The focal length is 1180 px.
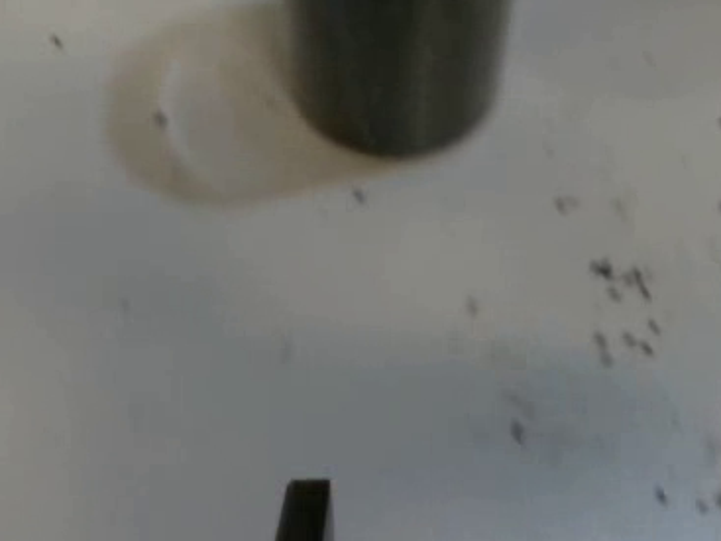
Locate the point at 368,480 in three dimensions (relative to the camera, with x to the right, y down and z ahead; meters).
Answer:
(0.002, 0.055, 0.307)

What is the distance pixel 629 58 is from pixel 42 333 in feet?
0.622

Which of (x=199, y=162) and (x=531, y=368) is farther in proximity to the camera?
(x=199, y=162)

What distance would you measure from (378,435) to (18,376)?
99mm

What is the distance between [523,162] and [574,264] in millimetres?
36

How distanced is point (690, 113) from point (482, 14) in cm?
8.5

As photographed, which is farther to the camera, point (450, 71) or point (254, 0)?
point (254, 0)

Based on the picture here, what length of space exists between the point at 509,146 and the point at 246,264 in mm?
84

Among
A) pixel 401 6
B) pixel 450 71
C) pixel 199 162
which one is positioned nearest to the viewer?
pixel 401 6

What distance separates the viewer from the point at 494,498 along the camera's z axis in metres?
0.304

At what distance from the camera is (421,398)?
0.316 metres

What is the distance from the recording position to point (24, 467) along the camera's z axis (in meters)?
0.313

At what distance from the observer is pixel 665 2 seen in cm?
36.8

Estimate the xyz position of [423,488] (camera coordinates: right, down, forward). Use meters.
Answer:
(0.016, 0.057, 0.306)

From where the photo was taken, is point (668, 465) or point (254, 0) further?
point (254, 0)

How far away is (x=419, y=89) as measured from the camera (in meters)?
0.318

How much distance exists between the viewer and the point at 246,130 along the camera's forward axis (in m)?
0.354

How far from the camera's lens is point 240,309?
330 millimetres

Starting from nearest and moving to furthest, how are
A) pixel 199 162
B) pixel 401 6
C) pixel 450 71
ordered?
1. pixel 401 6
2. pixel 450 71
3. pixel 199 162

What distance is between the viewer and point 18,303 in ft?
1.092

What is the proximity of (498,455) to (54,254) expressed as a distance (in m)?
0.137

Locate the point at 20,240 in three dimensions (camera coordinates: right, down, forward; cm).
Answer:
(-9.7, -0.8, 34.1)

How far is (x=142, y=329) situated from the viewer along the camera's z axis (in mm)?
328
